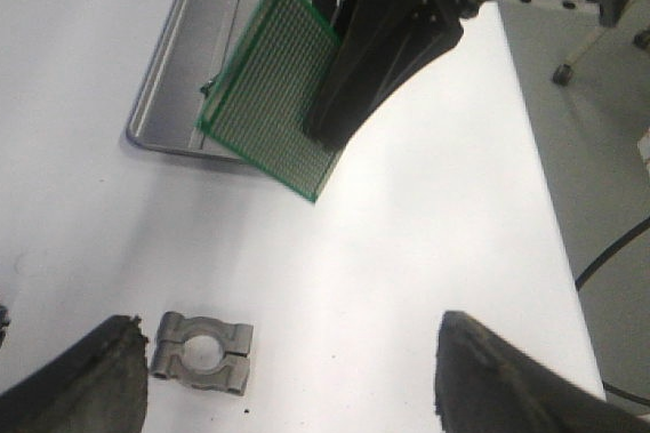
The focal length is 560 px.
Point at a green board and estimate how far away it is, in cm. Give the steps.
Pixel: (259, 98)
Edges: (252, 164), (329, 26)
Span in pixels = sqrt((329 - 252)^2 + (164 - 26)^2) = 158 px
Physical span ≈ 5.7 cm
Distance = focal length * physical span / span in pixels = 560 * 5.7 / 158 = 20.2 cm
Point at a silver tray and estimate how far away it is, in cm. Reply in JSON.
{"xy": [211, 9], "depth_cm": 52.9}
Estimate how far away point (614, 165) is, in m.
1.532
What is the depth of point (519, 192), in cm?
43.3
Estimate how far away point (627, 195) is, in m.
1.464
